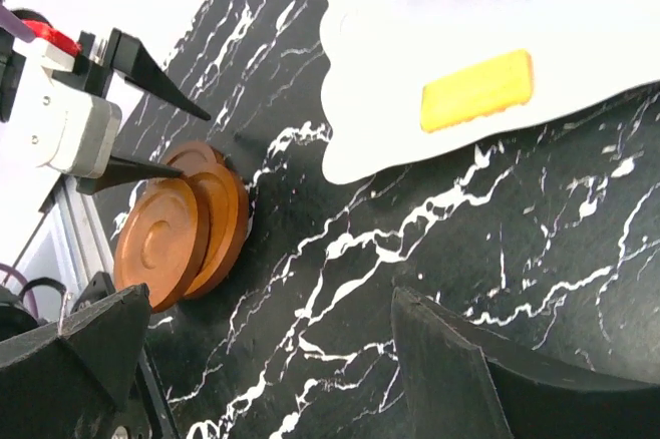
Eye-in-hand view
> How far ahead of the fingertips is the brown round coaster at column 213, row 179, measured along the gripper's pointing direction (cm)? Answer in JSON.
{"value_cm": 17.1}
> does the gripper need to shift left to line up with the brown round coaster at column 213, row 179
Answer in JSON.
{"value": true}
